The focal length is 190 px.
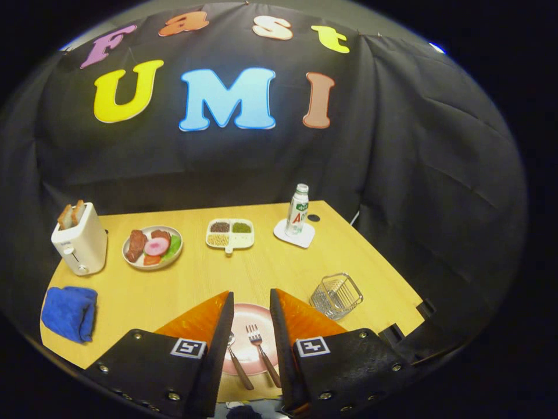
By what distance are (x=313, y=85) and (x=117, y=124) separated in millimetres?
787

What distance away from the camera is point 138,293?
0.317 m

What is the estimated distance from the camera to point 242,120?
1.949ft

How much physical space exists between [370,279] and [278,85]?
839mm

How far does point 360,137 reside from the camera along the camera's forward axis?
80.5 centimetres

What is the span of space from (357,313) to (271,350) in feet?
0.800

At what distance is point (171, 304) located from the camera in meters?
0.325

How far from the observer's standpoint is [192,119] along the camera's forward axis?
0.523 metres

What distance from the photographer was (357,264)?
563mm

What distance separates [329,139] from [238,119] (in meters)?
0.413

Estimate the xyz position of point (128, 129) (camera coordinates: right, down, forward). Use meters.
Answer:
(-0.518, -0.337, 0.438)

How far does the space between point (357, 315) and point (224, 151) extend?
73.7 centimetres

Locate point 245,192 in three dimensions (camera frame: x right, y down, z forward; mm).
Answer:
(-136, -79, 760)

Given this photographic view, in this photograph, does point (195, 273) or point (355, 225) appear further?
point (355, 225)

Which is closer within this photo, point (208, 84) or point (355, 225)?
point (208, 84)

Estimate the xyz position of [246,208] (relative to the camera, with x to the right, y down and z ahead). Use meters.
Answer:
(-0.139, -0.004, 0.788)

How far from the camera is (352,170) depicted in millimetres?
891

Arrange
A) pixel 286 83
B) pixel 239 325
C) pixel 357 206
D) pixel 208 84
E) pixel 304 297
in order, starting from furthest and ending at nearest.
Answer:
pixel 357 206 → pixel 286 83 → pixel 208 84 → pixel 304 297 → pixel 239 325

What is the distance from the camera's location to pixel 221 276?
443 mm

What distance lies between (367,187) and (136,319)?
114.0 centimetres

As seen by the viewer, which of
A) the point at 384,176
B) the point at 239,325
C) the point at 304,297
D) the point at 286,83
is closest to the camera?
the point at 239,325

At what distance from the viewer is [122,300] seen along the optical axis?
278 mm

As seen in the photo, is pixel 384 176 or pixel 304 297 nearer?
pixel 304 297
